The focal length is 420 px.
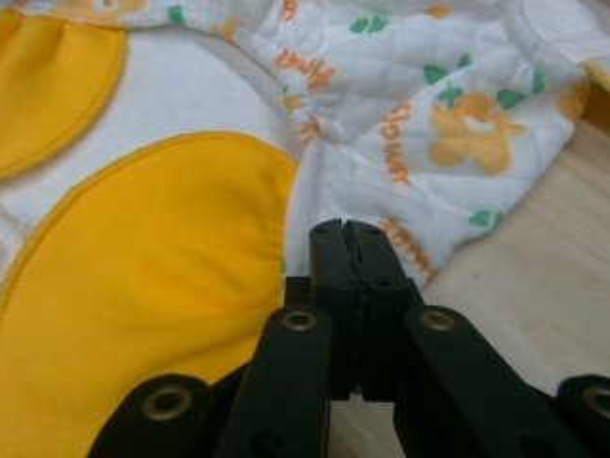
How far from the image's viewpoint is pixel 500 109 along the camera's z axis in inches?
4.96

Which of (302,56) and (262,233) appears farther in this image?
(302,56)

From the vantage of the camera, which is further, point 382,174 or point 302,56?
point 302,56

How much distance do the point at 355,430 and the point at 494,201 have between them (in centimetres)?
7.4

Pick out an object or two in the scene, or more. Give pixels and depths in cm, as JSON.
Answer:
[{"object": "yellow panel", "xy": [151, 258], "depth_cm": 10.9}, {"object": "printed quilting", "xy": [439, 144], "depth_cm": 12.1}]

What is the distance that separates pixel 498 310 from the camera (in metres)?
0.114

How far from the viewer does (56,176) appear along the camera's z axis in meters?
0.125

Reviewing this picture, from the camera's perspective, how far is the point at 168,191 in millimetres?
116

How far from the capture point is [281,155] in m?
0.102

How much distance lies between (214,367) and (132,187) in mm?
59

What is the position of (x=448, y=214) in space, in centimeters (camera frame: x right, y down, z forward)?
(4.1, -0.4, 11.8)

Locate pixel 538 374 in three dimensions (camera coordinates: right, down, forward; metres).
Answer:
(0.061, 0.038, 0.108)

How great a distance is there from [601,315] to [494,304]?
3.0 cm

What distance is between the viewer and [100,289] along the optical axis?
10.6cm

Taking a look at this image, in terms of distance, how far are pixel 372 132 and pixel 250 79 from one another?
50mm

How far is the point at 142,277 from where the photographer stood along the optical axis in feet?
0.353

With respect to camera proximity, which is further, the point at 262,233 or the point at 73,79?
the point at 73,79

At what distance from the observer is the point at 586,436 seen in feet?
0.166
